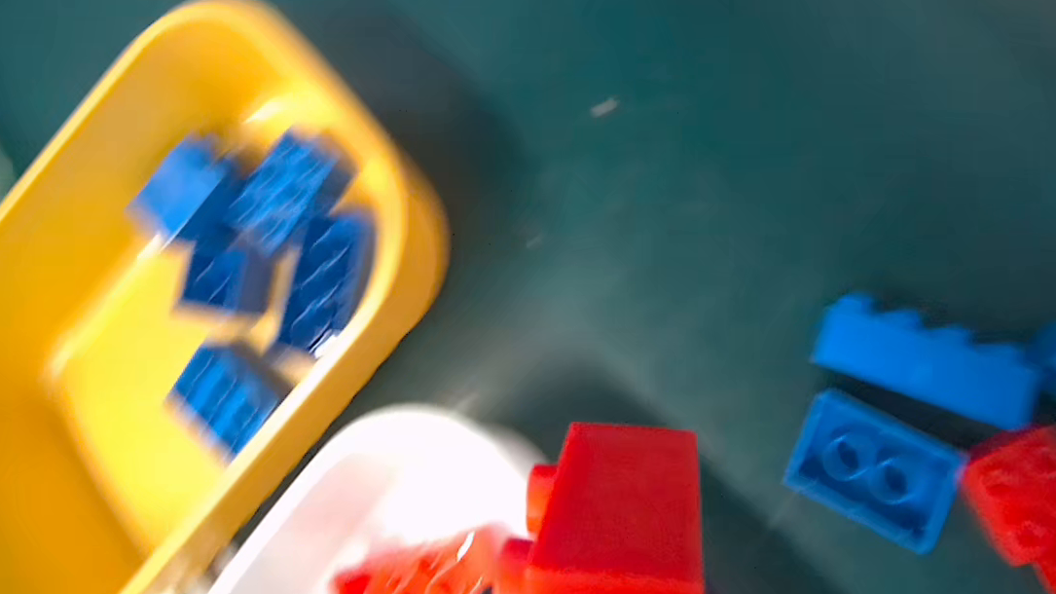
teleop here, will the blue brick at (875, 469) fit between the pads at 0.02 m open? True or false? False
Tell me the distance from the viewpoint to the red block at (1037, 501). Tell me briefly. About 0.212 m.
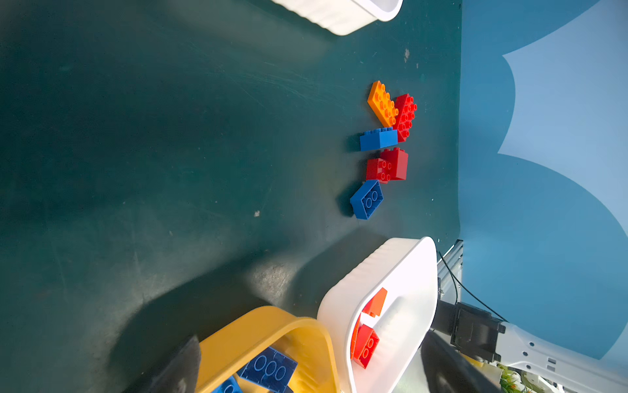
Tell me the distance from the viewpoint to the small white tub at (400, 268). Tell me briefly. About 0.292 m.
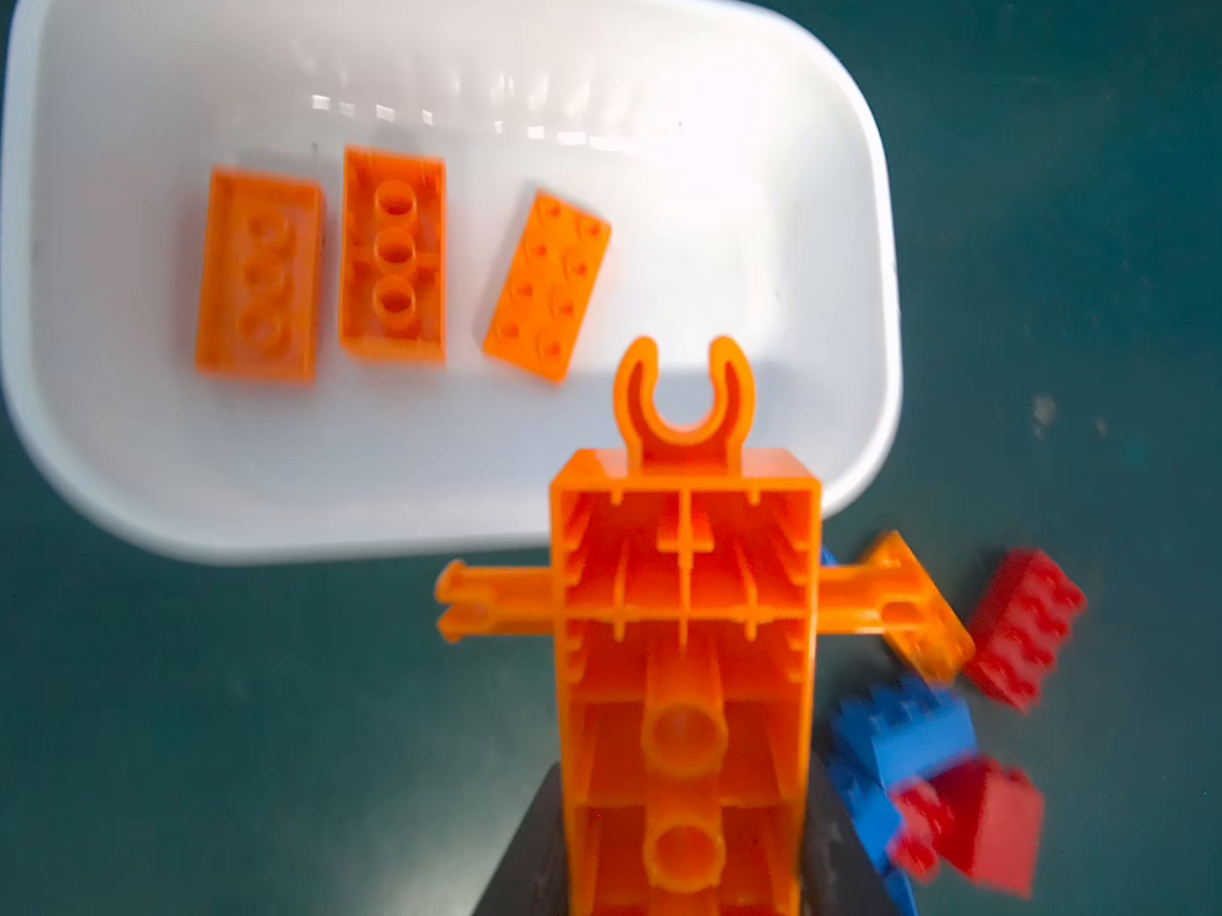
Tell me the distance from the viewpoint to the small white tub at (235, 27). Tell me briefly. About 0.166 m.
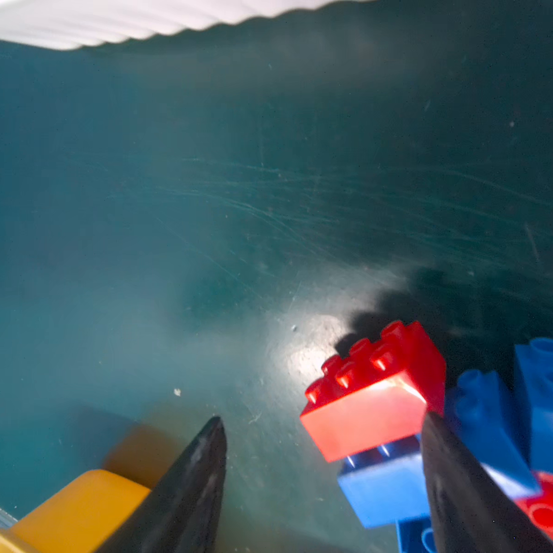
Tell me the distance from the viewpoint to the red block at (377, 390). Tell me briefly. About 0.102 m.
